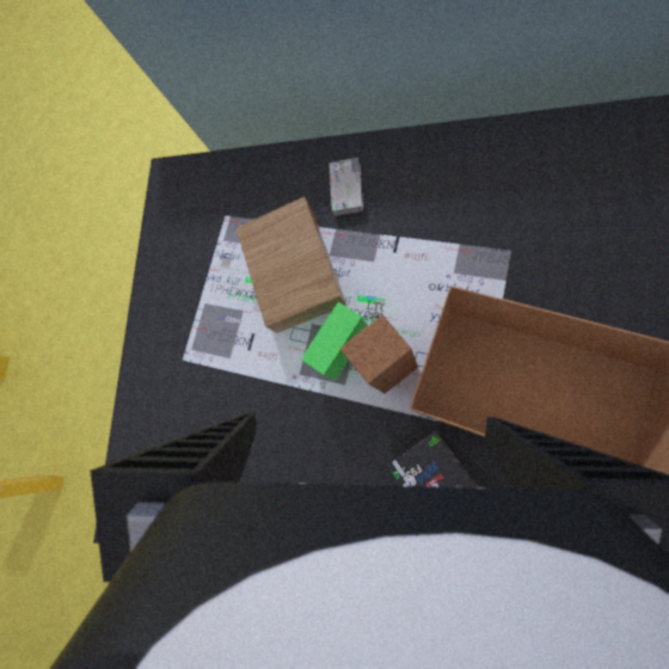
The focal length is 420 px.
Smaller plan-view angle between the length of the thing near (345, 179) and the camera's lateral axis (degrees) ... 87
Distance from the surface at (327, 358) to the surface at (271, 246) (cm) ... 19.8
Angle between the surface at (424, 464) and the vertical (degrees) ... 90
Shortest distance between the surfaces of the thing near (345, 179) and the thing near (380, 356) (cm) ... 21.2
